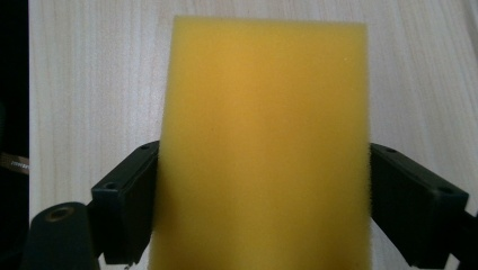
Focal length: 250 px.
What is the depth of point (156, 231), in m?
0.073
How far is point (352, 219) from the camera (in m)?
0.067
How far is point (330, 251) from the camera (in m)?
0.065
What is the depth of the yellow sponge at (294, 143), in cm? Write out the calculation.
Physical span: about 6.0 cm
Opposite edges: (161, 143), (368, 143)
Apparent span = 368 - 161 = 207 px
Distance from the camera = focal length * physical span / apparent span = 250 * 6.0 / 207 = 7.2 cm
